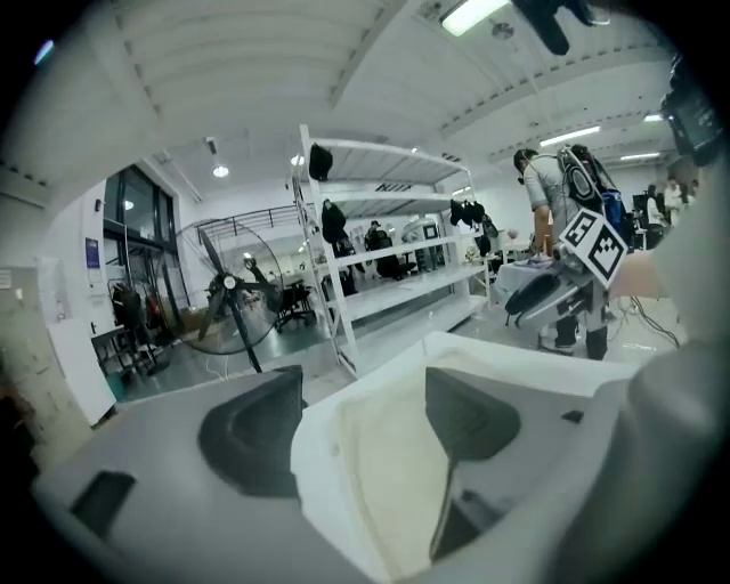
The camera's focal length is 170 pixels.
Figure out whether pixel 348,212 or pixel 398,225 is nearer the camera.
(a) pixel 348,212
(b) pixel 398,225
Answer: a
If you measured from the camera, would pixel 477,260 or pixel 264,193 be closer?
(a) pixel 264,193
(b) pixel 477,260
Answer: b
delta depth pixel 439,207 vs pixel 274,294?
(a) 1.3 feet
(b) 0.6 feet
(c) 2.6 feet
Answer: c
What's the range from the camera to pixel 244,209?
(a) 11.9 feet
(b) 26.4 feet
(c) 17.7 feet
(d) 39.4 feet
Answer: c
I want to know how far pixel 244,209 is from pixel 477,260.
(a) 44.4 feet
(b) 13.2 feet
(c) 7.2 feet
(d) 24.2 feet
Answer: d
